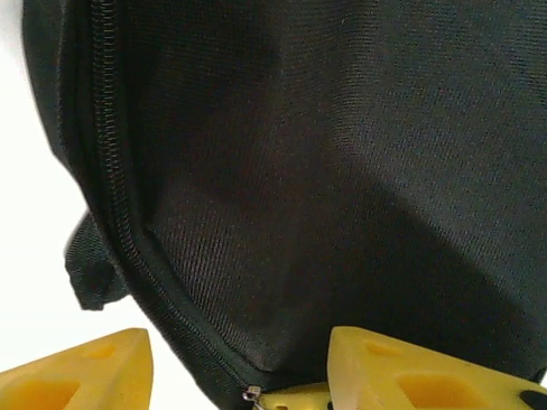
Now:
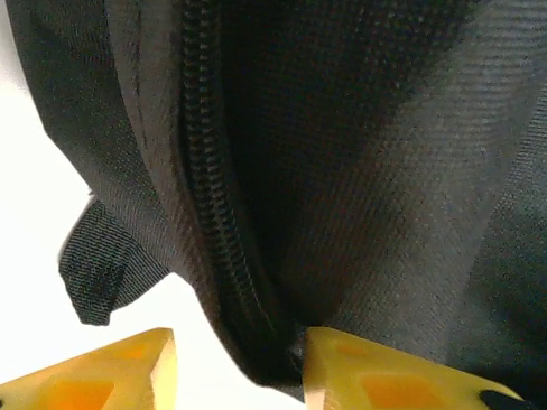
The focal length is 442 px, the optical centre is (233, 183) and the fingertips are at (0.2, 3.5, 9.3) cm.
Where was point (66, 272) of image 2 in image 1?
[70, 264]
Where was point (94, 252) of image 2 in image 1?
[94, 250]
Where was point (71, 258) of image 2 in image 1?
[74, 252]
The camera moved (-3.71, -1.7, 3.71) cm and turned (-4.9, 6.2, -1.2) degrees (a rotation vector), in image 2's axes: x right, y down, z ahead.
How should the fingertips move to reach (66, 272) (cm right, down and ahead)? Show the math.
Match in image 1: (70, 264)
Lens distortion: small
Corrected for the turn = (70, 264) rotated by (4.9, -6.2, 1.2) degrees = (14, 224)
Shift in x = 14 - 66 = -52 px
Pixels from centre = 14 - 233 = -219 px
Depth = (focal length * move right - pixels from centre * move ahead) / shift = (442 * (-3.71) - (-219) * 3.71) / (-52) = (-1639.82 - (-812.49)) / (-52) = -827.33 / (-52) = 15.9 cm
Right of the camera = (x - centre x) * depth / focal length = (66 - 233) * 15.9 / 442 = -6.0 cm
Down from the camera = (y - centre y) * depth / focal length = (272 - 183) * 15.9 / 442 = 3.2 cm
From the fingertips = (right, down, depth) - fingertips = (-6.0, 3.2, 15.9) - (0.2, 3.5, 9.3) = (-6.2, -0.3, 6.6) cm
Would the fingertips close on that exact spot? no
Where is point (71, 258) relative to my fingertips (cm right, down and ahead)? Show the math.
Match in image 1: (74, 252)
Lens distortion: small
Corrected for the turn = (74, 252) rotated by (4.9, -6.2, 1.2) degrees = (18, 212)
Shift in x = 18 - 71 = -53 px
Pixels from centre = 18 - 233 = -215 px
Depth = (focal length * move right - pixels from centre * move ahead) / shift = (442 * (-3.71) - (-215) * 3.71) / (-53) = (-1639.82 - (-797.65)) / (-53) = -842.17 / (-53) = 15.9 cm
Right of the camera = (x - centre x) * depth / focal length = (71 - 233) * 15.9 / 442 = -5.8 cm
Down from the camera = (y - centre y) * depth / focal length = (258 - 183) * 15.9 / 442 = 2.7 cm
From the fingertips = (right, down, depth) - fingertips = (-5.8, 2.7, 15.9) - (0.2, 3.5, 9.3) = (-6.0, -0.8, 6.6) cm
Would the fingertips close on that exact spot? no
